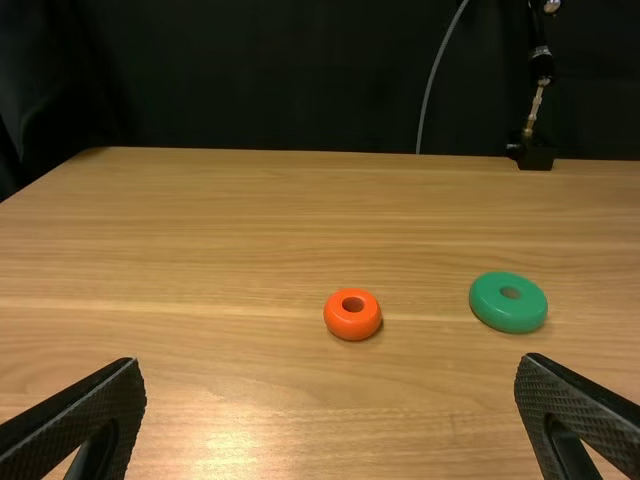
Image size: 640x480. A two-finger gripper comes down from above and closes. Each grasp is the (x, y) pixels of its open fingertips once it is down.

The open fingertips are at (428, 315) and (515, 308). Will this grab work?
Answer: No

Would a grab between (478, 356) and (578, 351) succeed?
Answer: No

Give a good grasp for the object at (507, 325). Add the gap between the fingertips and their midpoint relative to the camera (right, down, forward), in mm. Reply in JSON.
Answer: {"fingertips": [[456, 289], [558, 326]], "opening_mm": 79, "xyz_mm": [146, 56, 315]}

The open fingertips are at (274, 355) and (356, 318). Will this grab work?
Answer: No

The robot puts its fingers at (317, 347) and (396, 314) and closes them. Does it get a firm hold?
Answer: Yes

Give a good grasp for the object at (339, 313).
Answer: [[310, 318], [393, 325]]

